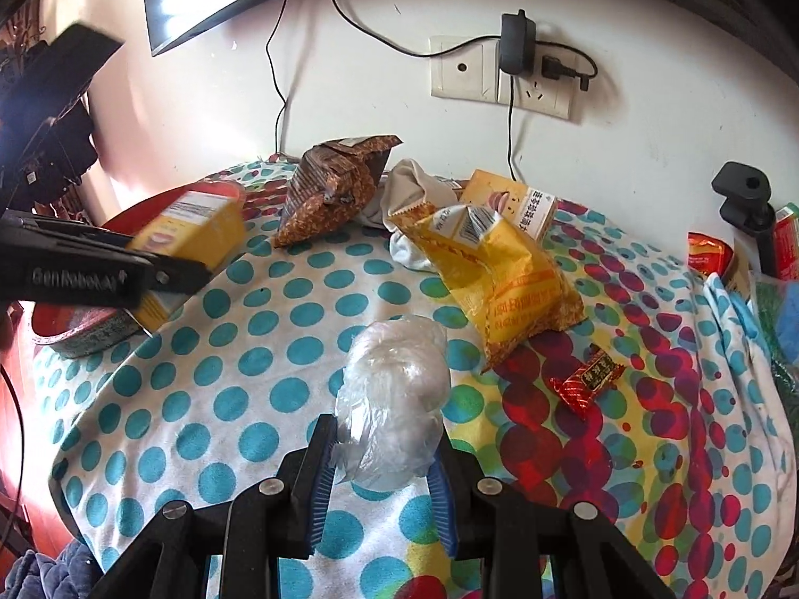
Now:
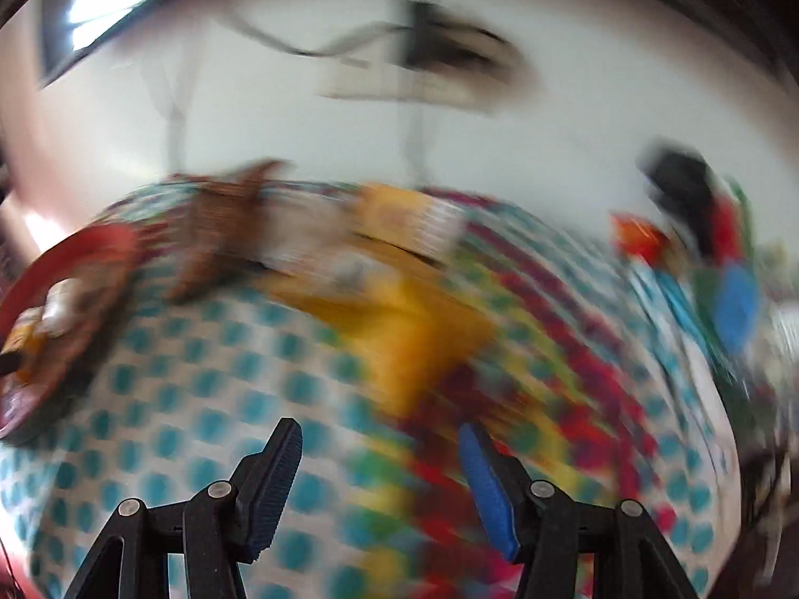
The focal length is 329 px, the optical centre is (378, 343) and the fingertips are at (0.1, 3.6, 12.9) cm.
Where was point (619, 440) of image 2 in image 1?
[694, 419]
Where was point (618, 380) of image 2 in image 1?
[694, 368]
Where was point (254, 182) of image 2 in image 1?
[370, 148]
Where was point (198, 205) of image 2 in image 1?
[311, 159]
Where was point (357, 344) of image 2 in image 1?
[464, 292]
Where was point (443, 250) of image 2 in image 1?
[536, 232]
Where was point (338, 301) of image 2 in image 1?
[451, 241]
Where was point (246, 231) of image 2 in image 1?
[358, 190]
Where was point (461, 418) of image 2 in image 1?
[553, 374]
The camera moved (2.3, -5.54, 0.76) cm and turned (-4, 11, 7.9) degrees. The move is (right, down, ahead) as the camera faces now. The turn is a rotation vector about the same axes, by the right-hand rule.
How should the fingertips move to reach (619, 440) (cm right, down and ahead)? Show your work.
Same point in image 1: (694, 419)
Lens distortion: too large to triangulate
Estimated depth: about 17.5 cm
Right of the camera: about 16.6 cm
Down from the camera: about 6.7 cm
From the fingertips = (right, down, depth) - fingertips = (16.6, 6.7, 17.5) - (0.1, 3.6, 12.9) = (16.5, 3.1, 4.6) cm
Would closing now pinch that exact spot? no
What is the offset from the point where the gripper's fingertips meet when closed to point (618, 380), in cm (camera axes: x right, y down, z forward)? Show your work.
Same point in image 1: (694, 368)
Lens distortion: too large to triangulate
Estimated depth: about 20.4 cm
Right of the camera: about 18.6 cm
Down from the camera: about 2.9 cm
From the fingertips = (right, down, depth) - fingertips = (18.6, 2.9, 20.4) - (0.1, 3.6, 12.9) = (18.5, -0.7, 7.5) cm
Would closing now pinch that exact spot? no
